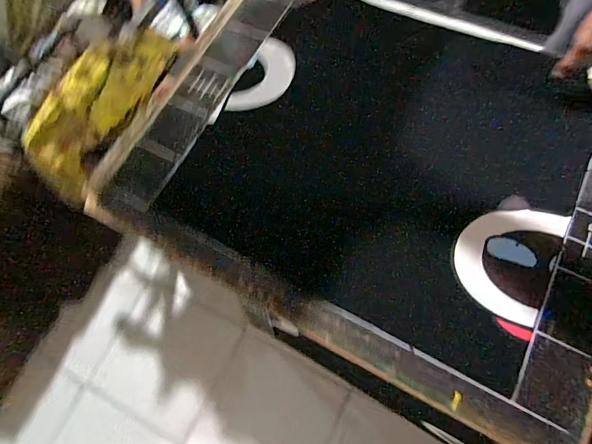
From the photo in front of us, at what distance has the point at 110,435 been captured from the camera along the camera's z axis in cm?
119.6

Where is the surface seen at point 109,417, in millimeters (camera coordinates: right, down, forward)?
(-608, 637, 1209)

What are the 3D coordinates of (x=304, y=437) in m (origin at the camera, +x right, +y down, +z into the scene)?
(0.028, 0.697, 1.201)

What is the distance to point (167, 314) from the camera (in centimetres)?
131.9

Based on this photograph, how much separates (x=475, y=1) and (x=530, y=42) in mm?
290

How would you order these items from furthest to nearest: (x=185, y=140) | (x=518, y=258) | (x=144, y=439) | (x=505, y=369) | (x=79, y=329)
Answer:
(x=79, y=329), (x=144, y=439), (x=185, y=140), (x=518, y=258), (x=505, y=369)

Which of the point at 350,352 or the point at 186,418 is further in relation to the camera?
the point at 186,418

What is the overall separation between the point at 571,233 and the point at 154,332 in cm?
124.3

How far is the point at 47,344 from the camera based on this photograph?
1.262m

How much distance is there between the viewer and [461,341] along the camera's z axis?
0.508m

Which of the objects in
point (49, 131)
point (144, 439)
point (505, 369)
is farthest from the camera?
point (144, 439)

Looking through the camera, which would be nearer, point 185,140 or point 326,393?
point 185,140

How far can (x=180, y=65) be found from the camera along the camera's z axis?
72.9cm

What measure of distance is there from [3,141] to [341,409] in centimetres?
126.0

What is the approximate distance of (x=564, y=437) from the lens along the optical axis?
1.486 feet

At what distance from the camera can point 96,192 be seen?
0.612 m

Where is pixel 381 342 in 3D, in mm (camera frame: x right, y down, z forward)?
(118, 167, 512)

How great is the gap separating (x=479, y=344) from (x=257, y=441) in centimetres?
94.4

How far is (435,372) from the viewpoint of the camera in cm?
49.3

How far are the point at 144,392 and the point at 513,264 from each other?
1.190 metres

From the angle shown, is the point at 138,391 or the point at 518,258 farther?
the point at 138,391

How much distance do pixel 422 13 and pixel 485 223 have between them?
1.456 meters

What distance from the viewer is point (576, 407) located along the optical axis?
0.465 meters
